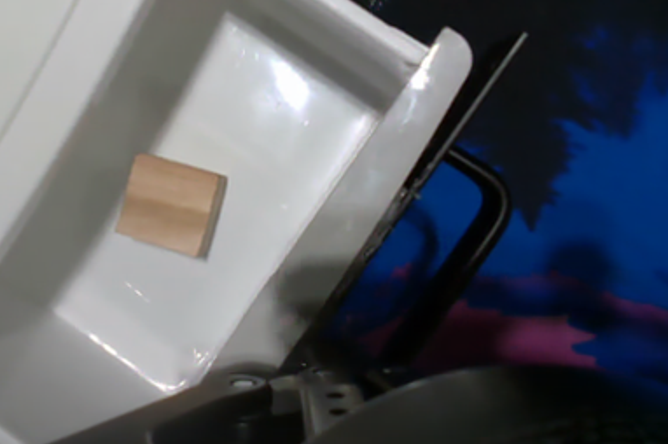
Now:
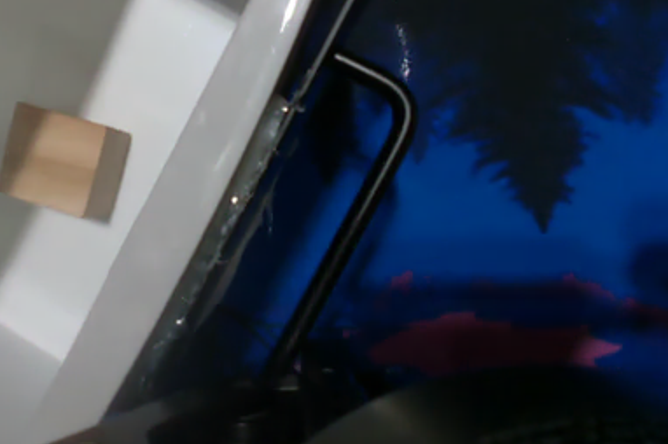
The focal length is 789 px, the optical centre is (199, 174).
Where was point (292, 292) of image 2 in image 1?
hidden
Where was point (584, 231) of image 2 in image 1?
[567, 231]
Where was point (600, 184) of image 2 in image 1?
[583, 190]
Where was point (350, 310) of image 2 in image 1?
[355, 296]
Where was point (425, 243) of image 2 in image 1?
[425, 238]
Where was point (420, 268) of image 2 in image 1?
[420, 260]
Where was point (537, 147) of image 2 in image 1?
[529, 155]
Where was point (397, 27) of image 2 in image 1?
hidden
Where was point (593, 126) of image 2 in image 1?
[579, 138]
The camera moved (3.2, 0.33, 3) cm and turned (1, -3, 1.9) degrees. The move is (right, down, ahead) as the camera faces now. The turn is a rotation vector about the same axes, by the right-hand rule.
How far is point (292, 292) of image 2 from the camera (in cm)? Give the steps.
Same point in image 1: hidden, so can't triangulate
Estimated depth ≈ 36.2 cm
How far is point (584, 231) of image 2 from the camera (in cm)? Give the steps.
Same point in image 1: (567, 231)
Lens distortion: small
Corrected for the turn = (567, 231) rotated by (-1, 3, -1.9) degrees = (621, 233)
Shift in x = 621 - 584 = 37 px
Pixels from centre = 621 - 199 = 422 px
Depth = (focal length · move right - pixels from centre · move ahead) / shift = (789 · 3.2 - 422 · 3) / 37 = (2524.8 - 1266) / 37 = 1258.8 / 37 = 34.0 cm
